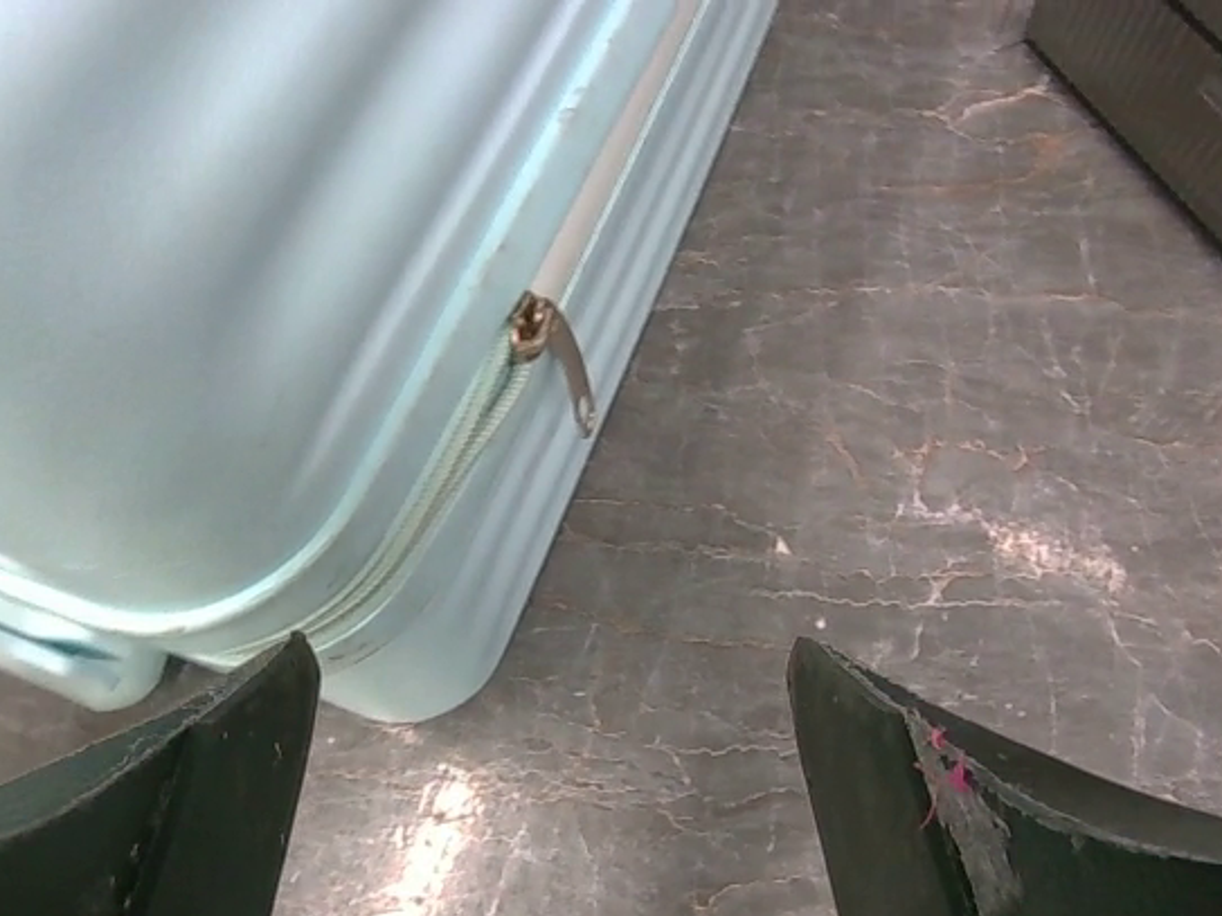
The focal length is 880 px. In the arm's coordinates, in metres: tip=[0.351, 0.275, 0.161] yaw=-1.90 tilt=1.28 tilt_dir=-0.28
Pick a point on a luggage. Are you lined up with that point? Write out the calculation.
Luggage: at (219, 365)
Going straight down, the gripper lands at: (628, 785)
Gap right in the image: about -0.042 m
Gap up in the image: about 0.037 m
Image right, in the arm's axes = (cos(yaw), sin(yaw)) = (cos(-1.90), sin(-1.90)) = (-0.323, -0.946)
Image up, in the arm's axes = (-sin(yaw), cos(yaw)) = (0.946, -0.323)
Move = gap right * image right + gap up * image up = -0.042 * (-0.323, -0.946) + 0.037 * (0.946, -0.323) = (0.049, 0.028) m
Target = tip + move = (0.351, 0.275) + (0.049, 0.028) = (0.400, 0.303) m
Length of the move = sqrt(0.049^2 + 0.028^2) = 0.056 m
Lined up (within 0.02 m)? 0.056 >= 0.02, so no
